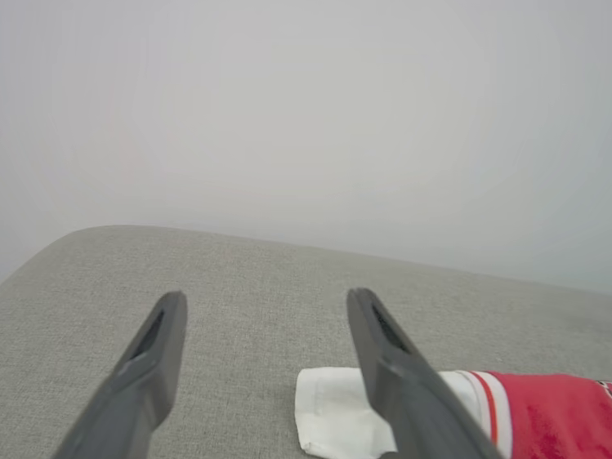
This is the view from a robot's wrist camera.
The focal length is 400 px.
What is the depth separation between the point at (413, 406) and the point at (284, 363), the farther of the two?
by 23.1 cm
Which is nearest the camera out of the point at (28, 443) and the point at (108, 232)?
The point at (28, 443).
Find the depth of the point at (96, 126).
Close to 54.9 cm.
distance from camera to the point at (30, 181)?
That's 58.8 cm.
What's the depth to the point at (75, 86)?
About 52.2 cm.
